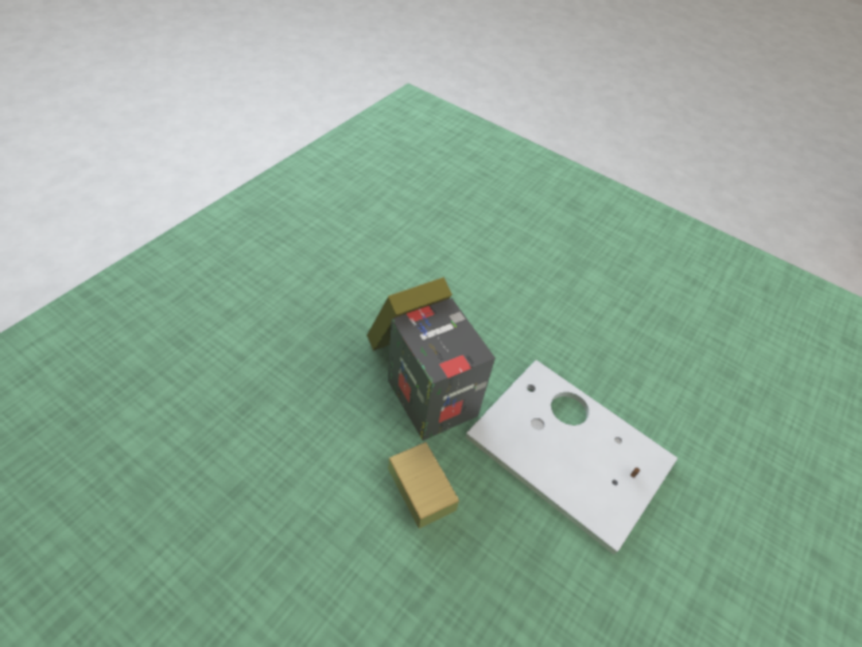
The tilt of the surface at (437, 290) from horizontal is 23°.
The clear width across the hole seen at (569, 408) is 4 centimeters.
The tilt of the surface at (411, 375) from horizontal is 90°.
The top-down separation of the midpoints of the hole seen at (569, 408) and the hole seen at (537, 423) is 4 centimeters.
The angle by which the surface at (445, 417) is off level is 90°.
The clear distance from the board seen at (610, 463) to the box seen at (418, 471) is 4 centimeters.
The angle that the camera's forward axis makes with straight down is 40°.
